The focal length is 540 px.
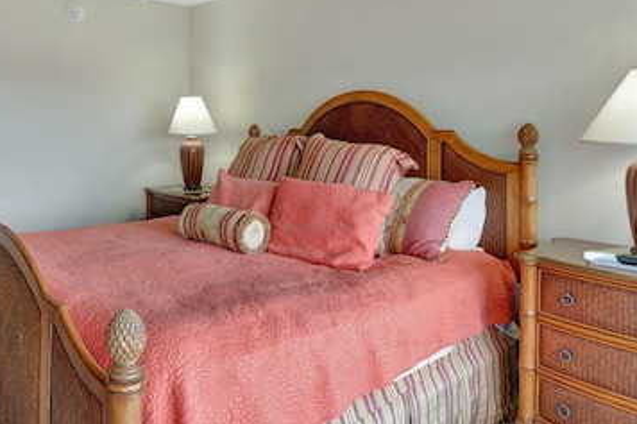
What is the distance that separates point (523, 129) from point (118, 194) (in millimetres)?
3089

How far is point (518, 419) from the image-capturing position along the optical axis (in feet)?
8.24

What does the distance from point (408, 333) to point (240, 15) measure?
9.81ft

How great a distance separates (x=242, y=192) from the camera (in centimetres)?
288

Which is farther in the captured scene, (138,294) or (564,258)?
(564,258)

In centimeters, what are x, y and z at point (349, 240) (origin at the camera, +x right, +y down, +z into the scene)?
(12, 11, 240)

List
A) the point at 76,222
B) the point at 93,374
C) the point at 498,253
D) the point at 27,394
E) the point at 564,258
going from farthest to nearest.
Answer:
the point at 76,222, the point at 498,253, the point at 564,258, the point at 27,394, the point at 93,374

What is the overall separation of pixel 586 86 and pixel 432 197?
0.85m

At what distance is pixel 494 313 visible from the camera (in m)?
2.62

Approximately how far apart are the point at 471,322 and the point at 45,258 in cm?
184

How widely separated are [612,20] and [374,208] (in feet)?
4.40

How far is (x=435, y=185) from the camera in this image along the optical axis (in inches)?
108

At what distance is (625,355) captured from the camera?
7.34 ft

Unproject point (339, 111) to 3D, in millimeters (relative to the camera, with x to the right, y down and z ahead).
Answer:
(116, -648, 3448)

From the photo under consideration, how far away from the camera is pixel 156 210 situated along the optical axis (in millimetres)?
4065

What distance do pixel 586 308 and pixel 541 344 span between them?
25 cm

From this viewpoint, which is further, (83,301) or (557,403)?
(557,403)

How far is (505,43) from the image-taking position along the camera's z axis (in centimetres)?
284

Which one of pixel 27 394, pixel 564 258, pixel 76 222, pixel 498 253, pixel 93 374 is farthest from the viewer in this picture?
pixel 76 222

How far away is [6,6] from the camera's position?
340 cm

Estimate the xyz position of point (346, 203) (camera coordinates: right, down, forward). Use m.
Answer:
(0.11, -0.05, 2.49)

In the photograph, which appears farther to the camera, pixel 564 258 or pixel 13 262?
pixel 564 258

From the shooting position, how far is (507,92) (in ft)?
9.42
